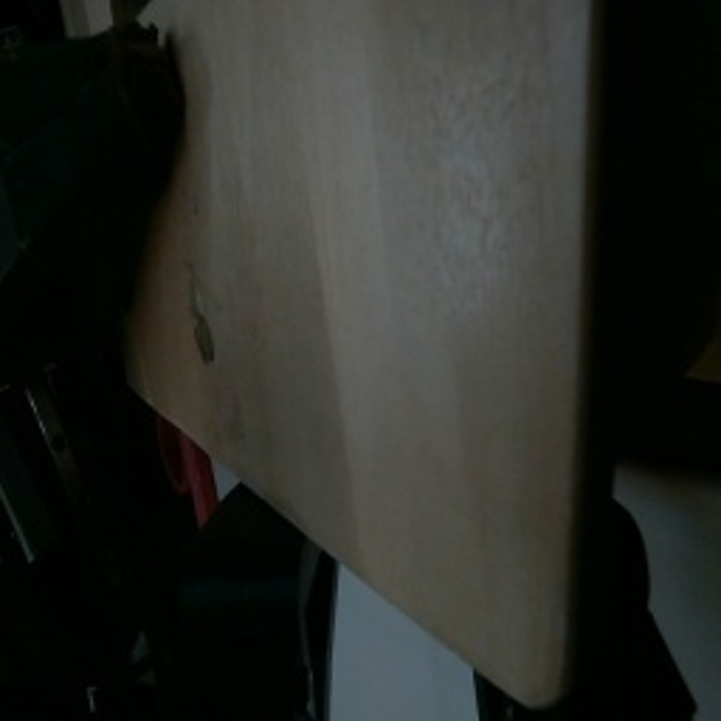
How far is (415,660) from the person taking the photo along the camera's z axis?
0.260 meters

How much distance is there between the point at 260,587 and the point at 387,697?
259 millimetres

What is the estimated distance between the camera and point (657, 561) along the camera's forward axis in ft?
0.486

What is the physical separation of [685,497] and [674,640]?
0.131 feet

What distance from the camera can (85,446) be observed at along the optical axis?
61.0 cm

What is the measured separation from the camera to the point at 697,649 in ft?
0.470

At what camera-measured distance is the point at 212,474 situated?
1.248ft

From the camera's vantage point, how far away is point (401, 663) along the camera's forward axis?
0.271 metres

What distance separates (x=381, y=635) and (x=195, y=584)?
239mm

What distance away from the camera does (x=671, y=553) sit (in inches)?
5.68

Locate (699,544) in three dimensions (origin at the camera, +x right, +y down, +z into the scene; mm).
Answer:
(107, 43, 138)

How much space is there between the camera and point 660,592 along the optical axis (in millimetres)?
149

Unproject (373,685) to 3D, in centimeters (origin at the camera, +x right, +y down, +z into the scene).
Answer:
(0.9, 16.6, 30.1)
